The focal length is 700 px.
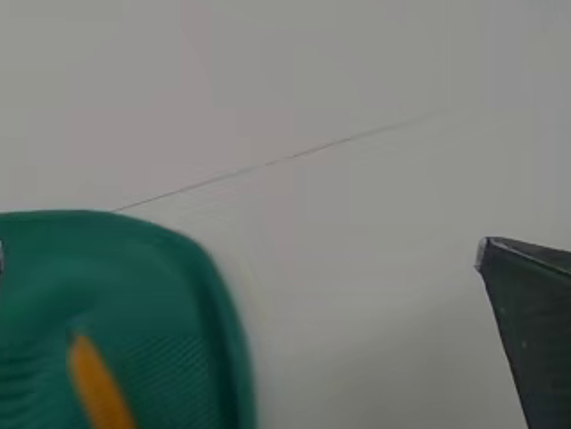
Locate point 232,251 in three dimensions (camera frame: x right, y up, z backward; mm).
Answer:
(-14, -9, -177)

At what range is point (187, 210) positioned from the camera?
0.18m

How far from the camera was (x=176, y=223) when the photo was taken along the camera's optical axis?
18.0 cm

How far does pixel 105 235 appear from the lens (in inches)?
6.46

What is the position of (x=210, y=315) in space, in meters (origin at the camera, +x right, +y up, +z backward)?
(-0.016, -0.022, -0.151)

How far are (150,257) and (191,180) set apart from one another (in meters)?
0.04

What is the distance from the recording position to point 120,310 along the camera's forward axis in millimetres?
146

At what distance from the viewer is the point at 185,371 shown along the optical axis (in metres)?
0.14

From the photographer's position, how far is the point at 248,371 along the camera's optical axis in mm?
146

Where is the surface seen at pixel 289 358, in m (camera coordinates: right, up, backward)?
(0.000, -0.032, -0.157)

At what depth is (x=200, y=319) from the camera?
0.15m

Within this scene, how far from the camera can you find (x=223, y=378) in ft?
0.47

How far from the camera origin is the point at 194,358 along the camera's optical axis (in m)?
0.14
